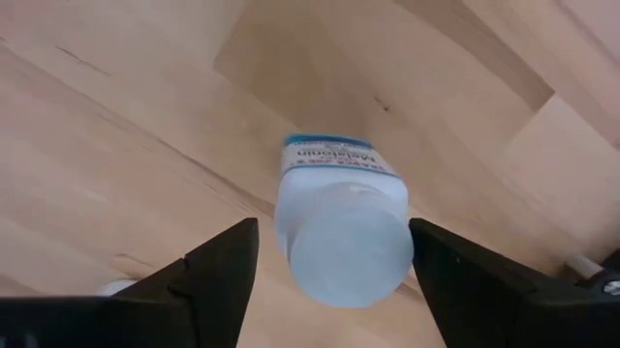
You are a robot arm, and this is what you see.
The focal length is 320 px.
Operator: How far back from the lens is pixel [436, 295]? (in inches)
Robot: 3.5 in
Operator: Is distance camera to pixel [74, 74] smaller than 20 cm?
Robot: Yes
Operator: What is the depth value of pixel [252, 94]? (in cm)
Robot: 15.8 cm
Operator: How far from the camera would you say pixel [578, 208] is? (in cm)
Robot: 19.0 cm
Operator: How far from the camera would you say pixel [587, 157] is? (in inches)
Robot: 7.0 in
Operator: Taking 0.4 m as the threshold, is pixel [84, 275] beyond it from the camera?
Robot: No
